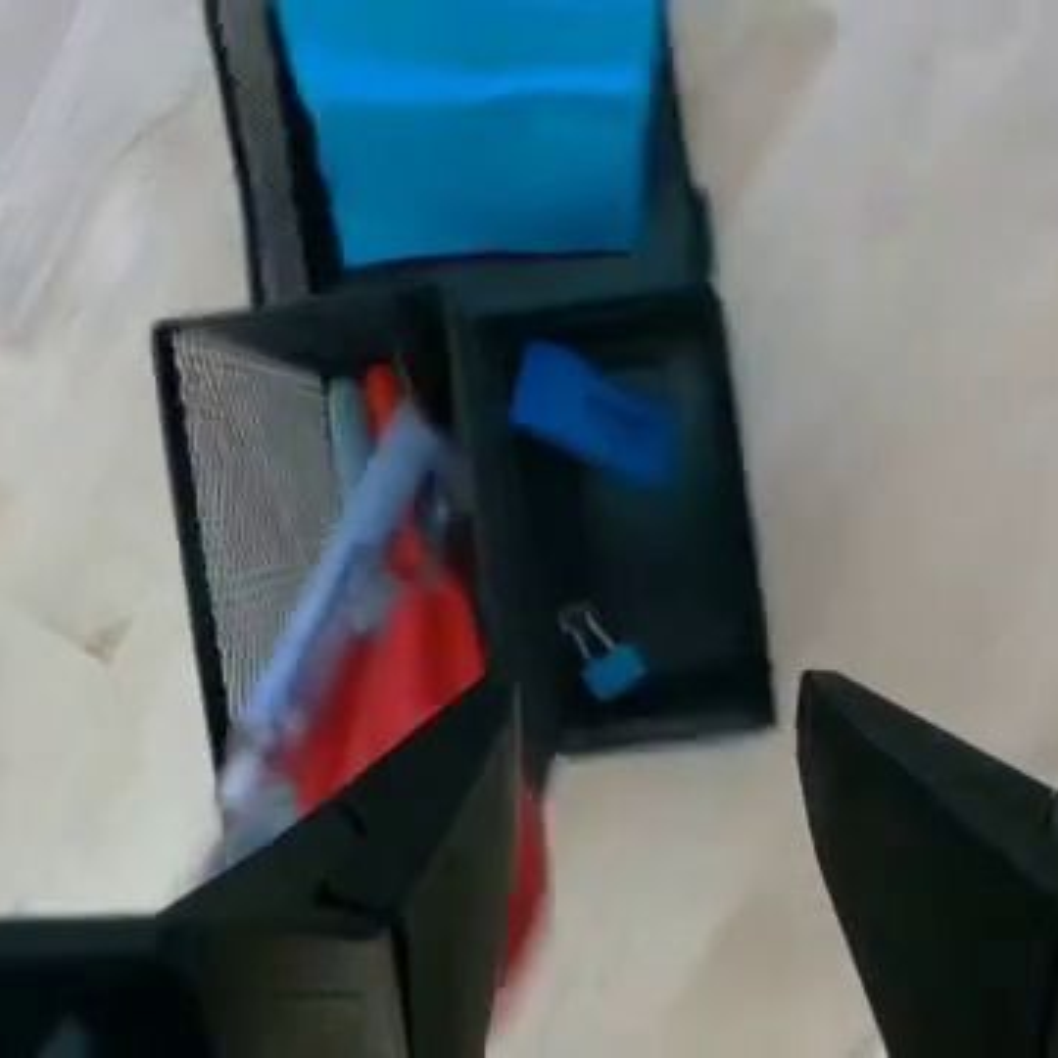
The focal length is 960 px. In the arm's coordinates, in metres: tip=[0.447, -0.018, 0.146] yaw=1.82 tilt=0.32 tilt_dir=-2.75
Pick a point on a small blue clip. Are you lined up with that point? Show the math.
Small blue clip: pixel (603, 653)
Going straight down, the gripper lands at: (629, 593)
Error right in the picture ≈ -0.007 m
Error up in the picture ≈ -0.016 m
Picture right, in the arm's axes = (cos(yaw), sin(yaw)) = (cos(1.82), sin(1.82)) = (-0.247, 0.969)
Picture up, in the arm's axes = (-sin(yaw), cos(yaw)) = (-0.969, -0.247)
Move = error right * picture right + error up * picture up = -0.007 * (-0.247, 0.969) + (-0.016) * (-0.969, -0.247) = (0.017, -0.003) m
Target = tip + move = (0.447, -0.018) + (0.017, -0.003) = (0.464, -0.021) m
Distance to move = sqrt(0.017^2 + (-0.003)^2) = 0.017 m
Lined up (within 0.02 m)? 0.017 < 0.02, so yes
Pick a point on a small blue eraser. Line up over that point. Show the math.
Small blue eraser: pixel (592, 412)
Going straight down, the gripper lands at: (629, 593)
Error right in the picture ≈ -0.010 m
Error up in the picture ≈ 0.046 m
Picture right, in the arm's axes = (cos(yaw), sin(yaw)) = (cos(1.82), sin(1.82)) = (-0.247, 0.969)
Picture up, in the arm's axes = (-sin(yaw), cos(yaw)) = (-0.969, -0.247)
Move = error right * picture right + error up * picture up = -0.010 * (-0.247, 0.969) + 0.046 * (-0.969, -0.247) = (-0.042, -0.021) m
Target = tip + move = (0.447, -0.018) + (-0.042, -0.021) = (0.405, -0.039) m
Distance to move = sqrt((-0.042)^2 + (-0.021)^2) = 0.047 m
Lined up before moving (within 0.02 m)? 0.047 >= 0.02, so no
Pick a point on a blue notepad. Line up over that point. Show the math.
Blue notepad: pixel (468, 119)
Going straight down, the gripper lands at: (629, 593)
Error right in the picture ≈ -0.035 m
Error up in the picture ≈ 0.106 m
Picture right, in the arm's axes = (cos(yaw), sin(yaw)) = (cos(1.82), sin(1.82)) = (-0.247, 0.969)
Picture up, in the arm's axes = (-sin(yaw), cos(yaw)) = (-0.969, -0.247)
Move = error right * picture right + error up * picture up = -0.035 * (-0.247, 0.969) + 0.106 * (-0.969, -0.247) = (-0.094, -0.060) m
Target = tip + move = (0.447, -0.018) + (-0.094, -0.060) = (0.353, -0.078) m
Distance to move = sqrt((-0.094)^2 + (-0.060)^2) = 0.112 m
Lined up before moving (within 0.02 m)? 0.112 >= 0.02, so no
